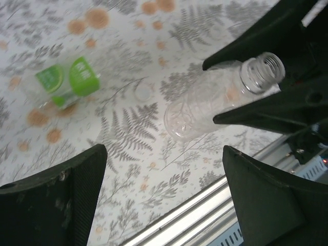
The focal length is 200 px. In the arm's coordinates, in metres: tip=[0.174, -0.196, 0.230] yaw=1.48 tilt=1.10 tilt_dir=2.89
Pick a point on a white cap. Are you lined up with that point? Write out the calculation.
White cap: pixel (142, 92)
Where the gripper would land if lowered vertically: (127, 158)
Offset right in the image ≈ 0.022 m
Offset up in the image ≈ 0.122 m
Image right, in the arm's axes = (cos(yaw), sin(yaw)) = (cos(1.48), sin(1.48)) = (0.091, 0.996)
Image up, in the arm's axes = (-sin(yaw), cos(yaw)) = (-0.996, 0.091)
Move = offset right * image right + offset up * image up = 0.022 * (0.091, 0.996) + 0.122 * (-0.996, 0.091) = (-0.120, 0.033) m
Goal = tip + move = (0.174, -0.196) + (-0.120, 0.033) = (0.054, -0.163) m
Length of the move = sqrt((-0.120)^2 + 0.033^2) = 0.124 m
Lined up (within 0.02 m)? 0.124 >= 0.02, so no
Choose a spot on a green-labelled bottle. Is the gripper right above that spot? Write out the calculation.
Green-labelled bottle: pixel (67, 82)
Where the gripper would land if lowered vertically: (127, 158)
Offset right in the image ≈ -0.099 m
Offset up in the image ≈ 0.104 m
Image right, in the arm's axes = (cos(yaw), sin(yaw)) = (cos(1.48), sin(1.48)) = (0.091, 0.996)
Image up, in the arm's axes = (-sin(yaw), cos(yaw)) = (-0.996, 0.091)
Move = offset right * image right + offset up * image up = -0.099 * (0.091, 0.996) + 0.104 * (-0.996, 0.091) = (-0.113, -0.089) m
Goal = tip + move = (0.174, -0.196) + (-0.113, -0.089) = (0.061, -0.285) m
Length of the move = sqrt((-0.113)^2 + (-0.089)^2) = 0.144 m
Lined up (within 0.02 m)? 0.144 >= 0.02, so no
